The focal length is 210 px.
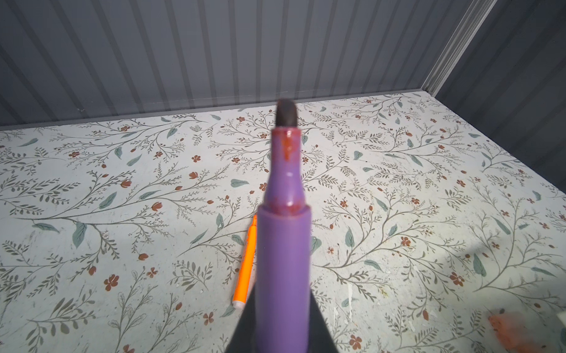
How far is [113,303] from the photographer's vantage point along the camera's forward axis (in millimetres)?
241

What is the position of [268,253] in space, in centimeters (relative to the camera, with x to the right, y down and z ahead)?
(-0.4, 1.8, 5.3)

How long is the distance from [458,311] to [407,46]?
61.2cm

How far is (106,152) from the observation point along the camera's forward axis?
1.249 ft

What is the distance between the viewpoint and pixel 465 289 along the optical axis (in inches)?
11.65

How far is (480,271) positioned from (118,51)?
2.353 ft

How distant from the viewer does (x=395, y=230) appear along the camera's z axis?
34.1 cm

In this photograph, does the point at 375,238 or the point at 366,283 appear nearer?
the point at 366,283

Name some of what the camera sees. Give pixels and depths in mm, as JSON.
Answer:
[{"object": "purple pen", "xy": [284, 244], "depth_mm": 52}, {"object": "counter", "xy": [111, 180], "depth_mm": 344}, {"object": "orange pen", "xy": [246, 269], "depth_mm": 268}]

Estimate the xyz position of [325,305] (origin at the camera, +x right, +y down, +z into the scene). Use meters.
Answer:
(0.053, 0.151, 0.264)

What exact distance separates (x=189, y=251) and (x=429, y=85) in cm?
84.6

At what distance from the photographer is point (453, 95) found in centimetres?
66.3

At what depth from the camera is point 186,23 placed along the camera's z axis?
0.399 metres

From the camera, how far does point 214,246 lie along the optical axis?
0.295 m

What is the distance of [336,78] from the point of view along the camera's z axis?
59.3 centimetres

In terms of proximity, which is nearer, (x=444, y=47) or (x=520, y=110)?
(x=520, y=110)

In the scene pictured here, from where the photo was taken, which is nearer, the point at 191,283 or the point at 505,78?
the point at 191,283

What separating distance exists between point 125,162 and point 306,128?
0.367m
